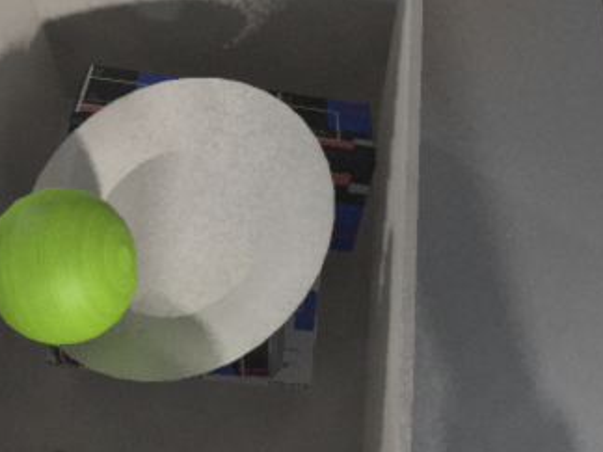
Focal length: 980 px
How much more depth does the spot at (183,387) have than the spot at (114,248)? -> 17.6 cm
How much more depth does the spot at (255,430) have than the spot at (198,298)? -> 11.6 cm
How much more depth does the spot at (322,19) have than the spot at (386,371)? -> 15.5 cm
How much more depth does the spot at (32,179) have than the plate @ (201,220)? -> 13.9 cm
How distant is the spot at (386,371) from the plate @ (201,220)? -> 13.4 cm
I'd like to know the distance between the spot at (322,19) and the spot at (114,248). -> 26.1 cm
